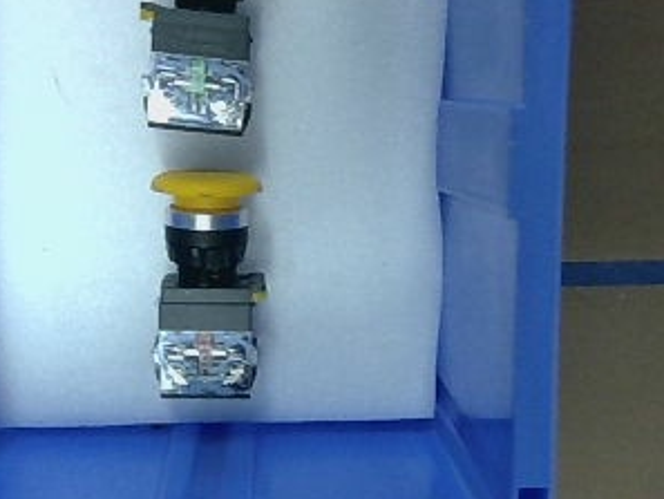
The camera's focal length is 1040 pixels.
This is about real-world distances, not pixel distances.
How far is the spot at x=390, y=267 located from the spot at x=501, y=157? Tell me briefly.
Around 0.10 meters, point to point.
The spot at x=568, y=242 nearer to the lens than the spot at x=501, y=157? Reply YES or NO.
NO.
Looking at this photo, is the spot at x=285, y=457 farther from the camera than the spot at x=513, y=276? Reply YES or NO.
YES.
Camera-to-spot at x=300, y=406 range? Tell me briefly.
Maybe 0.39 meters.
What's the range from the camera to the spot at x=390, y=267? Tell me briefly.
Estimated at 0.38 meters.
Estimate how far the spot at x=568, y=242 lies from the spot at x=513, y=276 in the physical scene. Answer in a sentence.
They're about 0.14 meters apart.
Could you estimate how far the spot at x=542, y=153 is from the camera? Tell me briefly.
Around 0.28 meters.
